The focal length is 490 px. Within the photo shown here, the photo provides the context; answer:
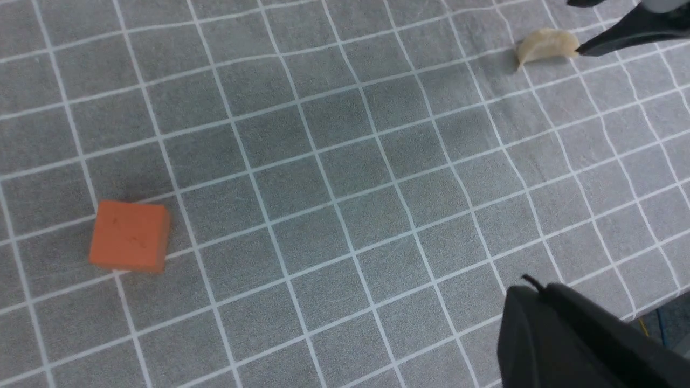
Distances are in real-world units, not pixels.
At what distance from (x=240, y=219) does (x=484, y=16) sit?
263 mm

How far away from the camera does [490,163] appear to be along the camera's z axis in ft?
1.232

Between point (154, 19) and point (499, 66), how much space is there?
0.872 feet

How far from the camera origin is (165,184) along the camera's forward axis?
315 mm

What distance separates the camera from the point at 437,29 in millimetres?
393

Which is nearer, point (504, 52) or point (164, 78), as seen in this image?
point (164, 78)

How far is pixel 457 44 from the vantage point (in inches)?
15.55

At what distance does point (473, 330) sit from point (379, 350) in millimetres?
69

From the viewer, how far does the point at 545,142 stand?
391mm

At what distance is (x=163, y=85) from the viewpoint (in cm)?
33.0

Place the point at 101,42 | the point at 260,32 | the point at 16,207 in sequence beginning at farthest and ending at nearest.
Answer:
the point at 260,32
the point at 101,42
the point at 16,207

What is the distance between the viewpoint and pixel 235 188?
1.068 feet

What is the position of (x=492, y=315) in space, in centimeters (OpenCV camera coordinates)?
(10.2, 8.2, 34.7)

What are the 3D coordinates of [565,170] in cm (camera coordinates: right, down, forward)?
(17.4, -2.4, 39.0)

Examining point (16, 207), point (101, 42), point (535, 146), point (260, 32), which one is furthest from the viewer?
point (535, 146)

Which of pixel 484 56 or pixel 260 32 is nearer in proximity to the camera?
pixel 260 32

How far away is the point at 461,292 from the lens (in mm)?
345

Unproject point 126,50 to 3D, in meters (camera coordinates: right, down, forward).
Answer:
(-0.149, -0.101, 0.330)

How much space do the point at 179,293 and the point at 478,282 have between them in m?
0.204

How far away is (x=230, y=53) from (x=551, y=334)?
1.017ft

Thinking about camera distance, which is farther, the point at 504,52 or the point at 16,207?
the point at 504,52

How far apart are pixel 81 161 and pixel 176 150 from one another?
5.7 centimetres

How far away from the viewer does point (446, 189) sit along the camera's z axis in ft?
1.186
